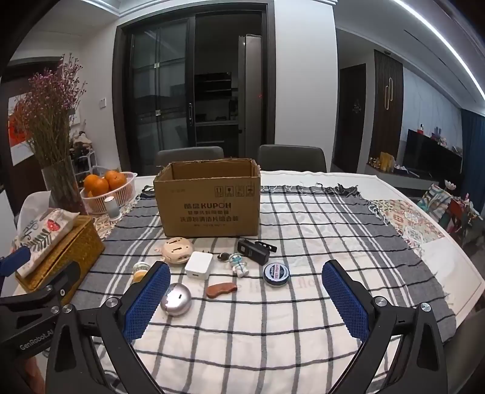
- Test: the open cardboard box width greater than 40 cm?
(A) Yes
(B) No
- (B) No
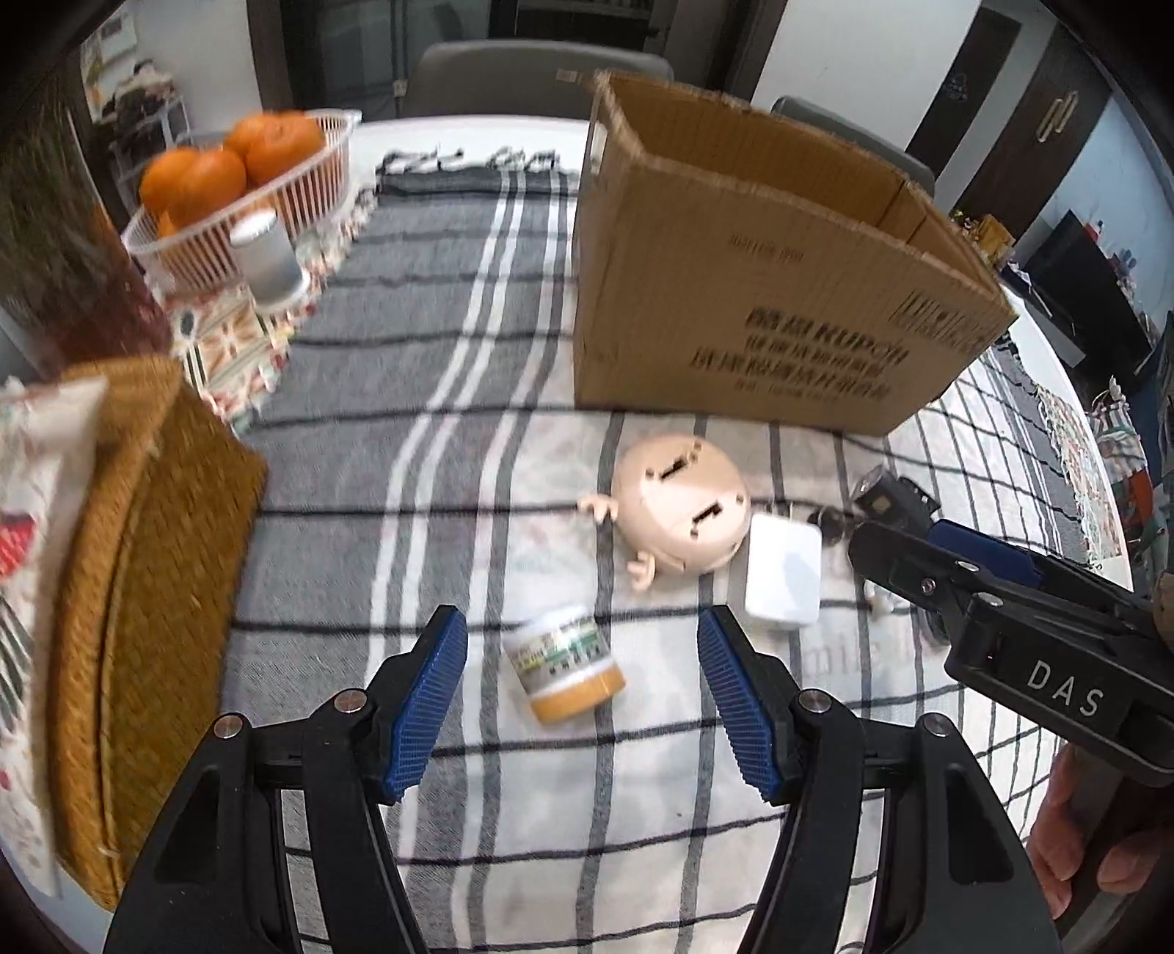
- Test: the small jar width greater than 2 cm?
(A) No
(B) Yes
- (B) Yes
